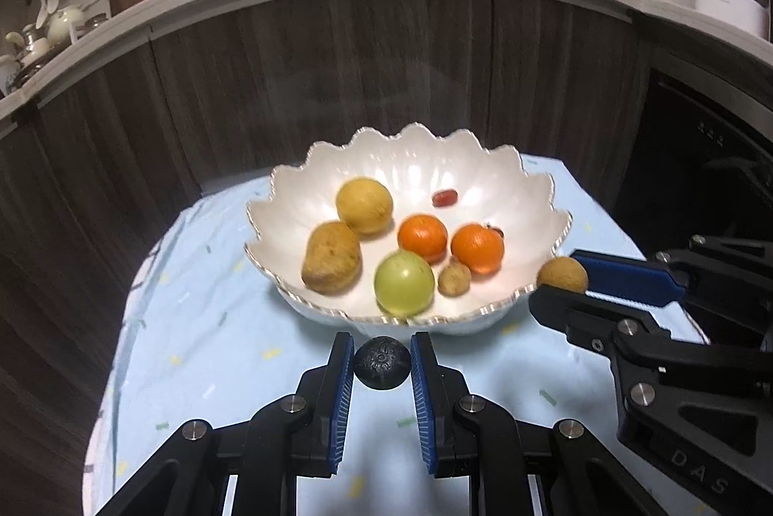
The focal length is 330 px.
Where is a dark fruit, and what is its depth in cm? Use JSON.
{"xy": [380, 362], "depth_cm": 11.2}
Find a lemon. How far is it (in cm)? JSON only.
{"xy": [363, 202], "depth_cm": 29.6}
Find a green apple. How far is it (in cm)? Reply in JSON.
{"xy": [404, 282], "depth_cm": 23.6}
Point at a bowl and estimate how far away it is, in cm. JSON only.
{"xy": [416, 164], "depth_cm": 37.3}
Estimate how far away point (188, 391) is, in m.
0.213
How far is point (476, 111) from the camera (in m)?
0.552
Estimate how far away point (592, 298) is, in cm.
10.0
